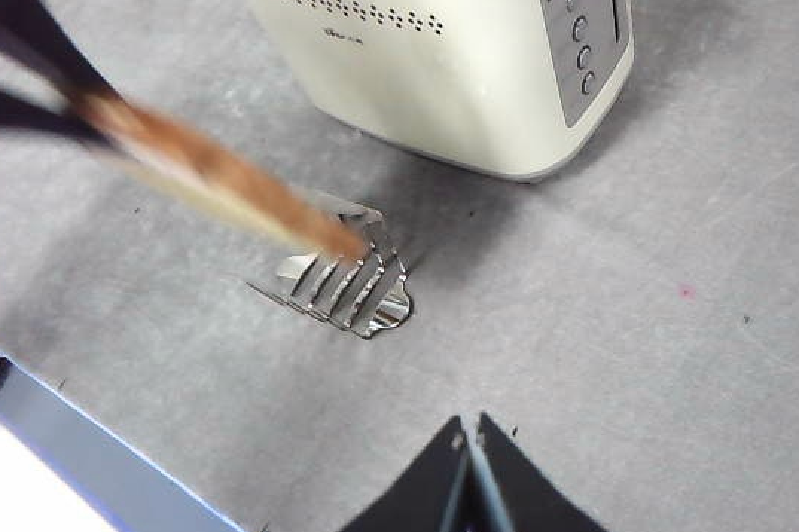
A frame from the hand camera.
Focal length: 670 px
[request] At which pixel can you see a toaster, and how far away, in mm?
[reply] 445,52, 367 mm
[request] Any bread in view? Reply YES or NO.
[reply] YES
